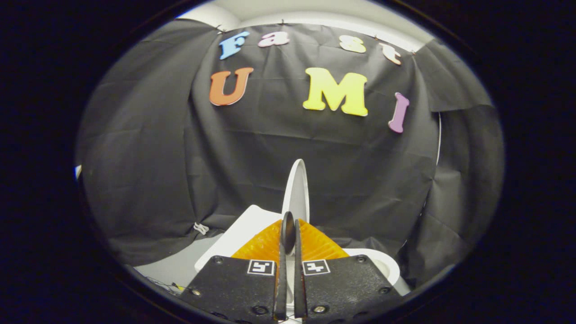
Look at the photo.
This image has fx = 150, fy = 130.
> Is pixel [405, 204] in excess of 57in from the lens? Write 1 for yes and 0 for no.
0
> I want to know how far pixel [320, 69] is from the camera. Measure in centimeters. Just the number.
68.1
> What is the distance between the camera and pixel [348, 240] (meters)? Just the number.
1.048
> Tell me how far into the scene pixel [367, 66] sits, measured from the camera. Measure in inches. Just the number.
24.8
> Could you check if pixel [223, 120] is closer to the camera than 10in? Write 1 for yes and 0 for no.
0
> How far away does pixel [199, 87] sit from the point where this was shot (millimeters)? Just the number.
687
